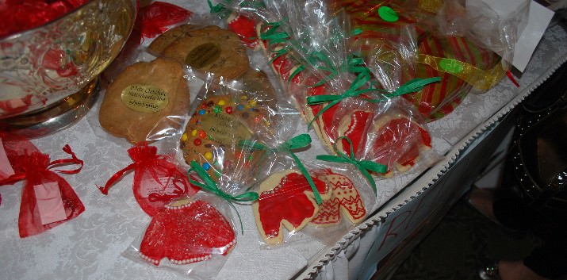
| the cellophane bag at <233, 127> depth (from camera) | 0.789 m |
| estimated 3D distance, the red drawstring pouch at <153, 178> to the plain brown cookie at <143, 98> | 0.101 m |
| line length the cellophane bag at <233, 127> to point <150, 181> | 0.117 m |
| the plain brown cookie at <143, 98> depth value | 0.808 m |
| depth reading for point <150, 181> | 0.781 m |
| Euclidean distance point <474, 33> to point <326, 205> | 0.321 m |
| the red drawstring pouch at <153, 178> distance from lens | 0.782 m |
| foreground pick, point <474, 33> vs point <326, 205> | point <326, 205> |
